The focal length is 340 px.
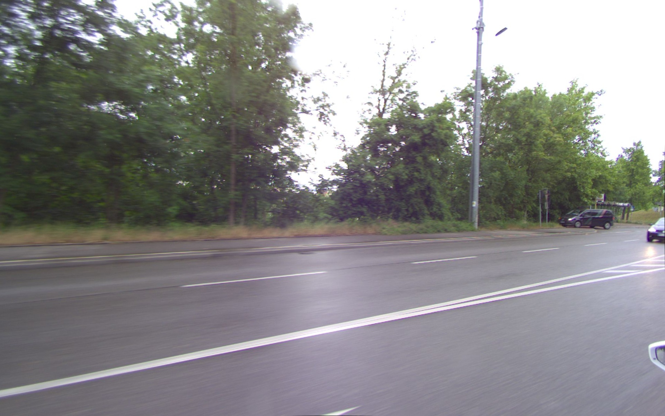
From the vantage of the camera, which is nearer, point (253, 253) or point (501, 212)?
point (253, 253)

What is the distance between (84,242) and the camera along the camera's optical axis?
10.4 meters

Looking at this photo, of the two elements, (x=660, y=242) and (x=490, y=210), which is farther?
(x=490, y=210)

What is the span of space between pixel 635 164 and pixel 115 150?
72.6 metres

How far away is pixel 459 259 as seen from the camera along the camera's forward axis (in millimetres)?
9864

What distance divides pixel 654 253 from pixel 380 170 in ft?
38.8

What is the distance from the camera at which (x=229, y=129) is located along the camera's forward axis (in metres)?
16.9

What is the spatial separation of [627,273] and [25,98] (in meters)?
17.3

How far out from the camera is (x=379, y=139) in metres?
19.2

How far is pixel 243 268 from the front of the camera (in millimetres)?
7814

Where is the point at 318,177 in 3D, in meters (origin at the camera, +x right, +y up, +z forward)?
(-0.98, 1.82, 19.81)

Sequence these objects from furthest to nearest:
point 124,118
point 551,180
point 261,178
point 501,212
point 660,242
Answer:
point 551,180 > point 501,212 > point 660,242 > point 261,178 > point 124,118

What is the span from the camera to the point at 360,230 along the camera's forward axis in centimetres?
1660

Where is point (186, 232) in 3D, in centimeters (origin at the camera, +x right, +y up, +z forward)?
(-533, -74, 1225)

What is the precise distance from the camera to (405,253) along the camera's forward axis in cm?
1073

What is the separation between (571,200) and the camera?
3761cm

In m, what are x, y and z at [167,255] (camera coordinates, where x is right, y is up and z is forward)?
(-4.45, -1.15, 9.05)

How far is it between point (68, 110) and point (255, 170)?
6.88 meters

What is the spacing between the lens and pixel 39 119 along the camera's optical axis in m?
12.0

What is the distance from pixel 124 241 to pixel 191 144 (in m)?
5.71

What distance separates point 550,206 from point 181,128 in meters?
39.5

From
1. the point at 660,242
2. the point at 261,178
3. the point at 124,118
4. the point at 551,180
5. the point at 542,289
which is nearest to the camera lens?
the point at 542,289

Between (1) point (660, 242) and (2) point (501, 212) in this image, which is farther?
(2) point (501, 212)
